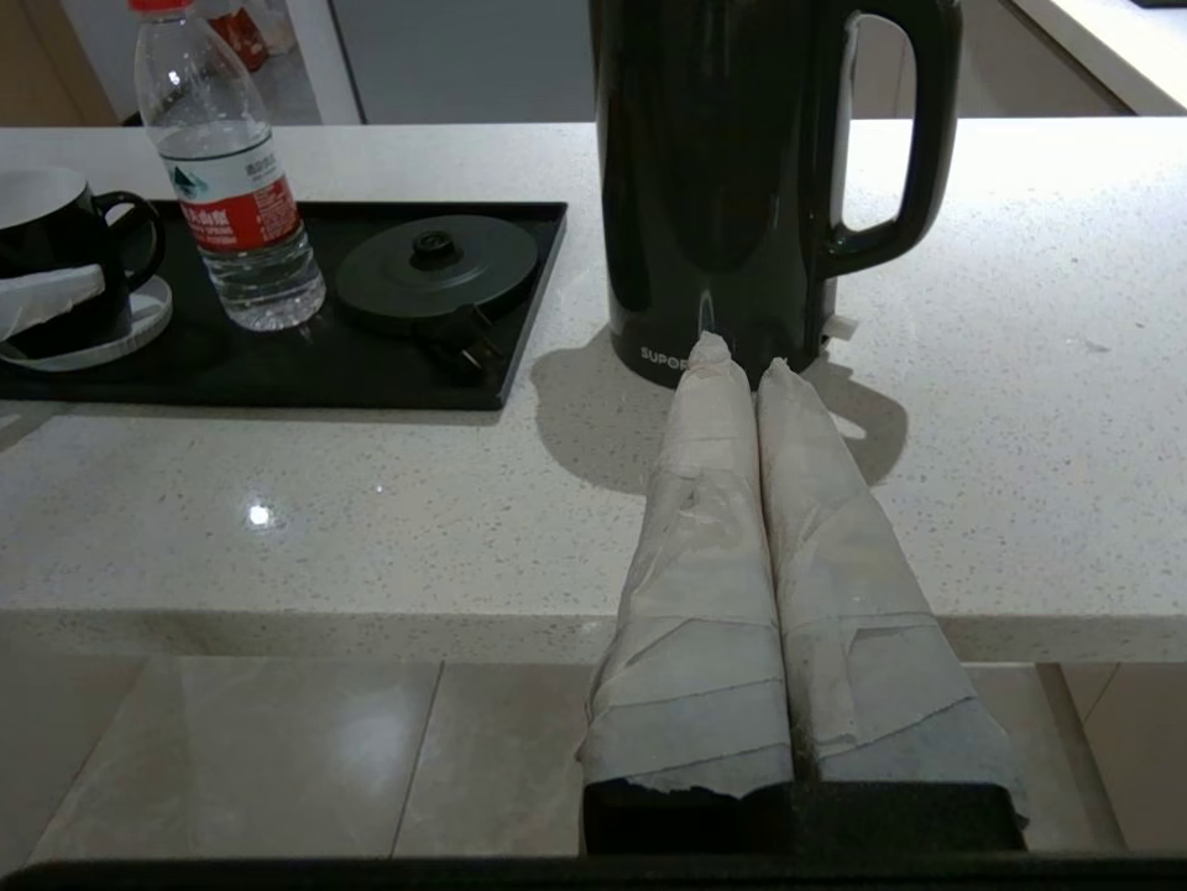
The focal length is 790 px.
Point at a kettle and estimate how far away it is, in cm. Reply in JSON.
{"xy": [721, 72], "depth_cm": 35.0}
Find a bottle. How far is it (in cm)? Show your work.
Position in the image: (204, 115)
Edge pixels: (172, 180), (271, 137)
Size in the image = sqrt((271 - 172)^2 + (180 - 137)^2) = 108 px
Real size ≈ 6.0 cm
Depth = focal length * real size / size in the image = 790 * 6.0 / 108 = 43.9 cm
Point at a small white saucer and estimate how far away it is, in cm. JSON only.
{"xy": [150, 301], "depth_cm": 52.0}
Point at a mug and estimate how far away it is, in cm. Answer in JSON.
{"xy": [12, 224], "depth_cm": 42.3}
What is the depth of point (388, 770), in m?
1.164
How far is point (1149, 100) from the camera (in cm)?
85.2
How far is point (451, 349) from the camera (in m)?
0.473
